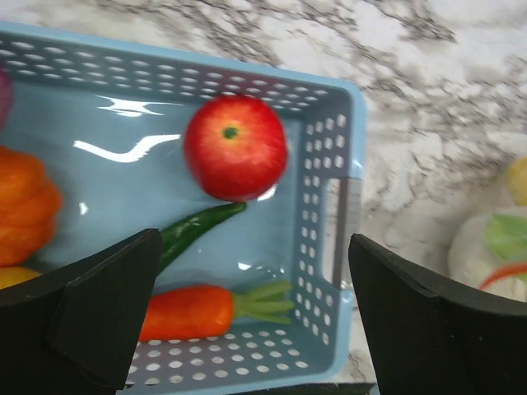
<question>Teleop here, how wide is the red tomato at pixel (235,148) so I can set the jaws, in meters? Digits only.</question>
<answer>0.069</answer>
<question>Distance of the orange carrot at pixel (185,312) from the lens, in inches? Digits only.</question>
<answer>9.5</answer>
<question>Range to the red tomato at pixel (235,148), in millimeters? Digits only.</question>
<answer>204</answer>
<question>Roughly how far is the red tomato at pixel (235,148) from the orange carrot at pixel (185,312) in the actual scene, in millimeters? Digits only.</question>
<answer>129</answer>
